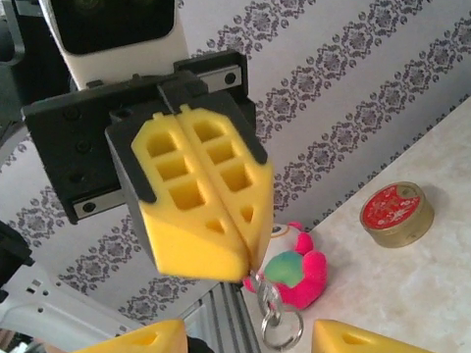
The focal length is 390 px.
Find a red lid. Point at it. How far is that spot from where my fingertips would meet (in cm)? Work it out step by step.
Where the fingertips would meet: at (250, 339), depth ~ 9.3 cm
Red lid: at (396, 213), depth ~ 54.6 cm
Forward = object depth - fingertip depth = 54.6 - 9.3 = 45.3 cm
Right of the fingertips ~ 21.1 cm
Down from the fingertips ~ -0.7 cm
Total distance = sqrt(forward**2 + right**2 + down**2) = sqrt(45.3**2 + 21.1**2 + (-0.7)**2) = 50.0 cm
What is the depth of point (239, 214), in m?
0.13
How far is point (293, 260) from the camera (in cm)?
59.3
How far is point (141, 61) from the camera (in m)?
0.16
